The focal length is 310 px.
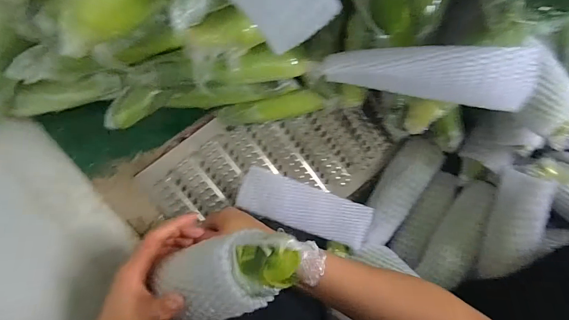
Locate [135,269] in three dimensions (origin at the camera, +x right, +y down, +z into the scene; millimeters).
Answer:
(-139, 103, 312)

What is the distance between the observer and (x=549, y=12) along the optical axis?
10.42 inches

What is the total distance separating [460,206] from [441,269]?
0.330ft

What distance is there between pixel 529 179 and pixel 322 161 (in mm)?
299

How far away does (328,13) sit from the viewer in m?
0.231

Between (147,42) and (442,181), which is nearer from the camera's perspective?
(147,42)

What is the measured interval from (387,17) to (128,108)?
0.327 metres

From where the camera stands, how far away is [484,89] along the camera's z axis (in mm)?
311

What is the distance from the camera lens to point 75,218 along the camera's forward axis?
0.483 meters

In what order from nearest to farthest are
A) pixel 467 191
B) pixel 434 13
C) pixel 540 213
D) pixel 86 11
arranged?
pixel 86 11
pixel 434 13
pixel 540 213
pixel 467 191

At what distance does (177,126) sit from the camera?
1.703 ft

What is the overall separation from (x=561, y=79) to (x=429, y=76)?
0.530 feet

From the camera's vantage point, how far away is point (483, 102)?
323 millimetres

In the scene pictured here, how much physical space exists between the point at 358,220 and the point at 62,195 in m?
0.438

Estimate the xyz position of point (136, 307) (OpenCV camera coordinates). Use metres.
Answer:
(-0.132, 0.133, 0.298)

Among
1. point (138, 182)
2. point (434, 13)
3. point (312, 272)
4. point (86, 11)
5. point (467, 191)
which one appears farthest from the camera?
point (138, 182)

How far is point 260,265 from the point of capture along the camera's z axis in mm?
230

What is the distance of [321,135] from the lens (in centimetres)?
53.6

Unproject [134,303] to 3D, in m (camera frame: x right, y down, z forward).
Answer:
(-0.133, 0.129, 0.298)

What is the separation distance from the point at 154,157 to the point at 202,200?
0.103 m

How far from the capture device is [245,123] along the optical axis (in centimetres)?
51.8

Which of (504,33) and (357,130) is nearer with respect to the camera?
(504,33)

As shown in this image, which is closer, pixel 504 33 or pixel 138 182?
pixel 504 33
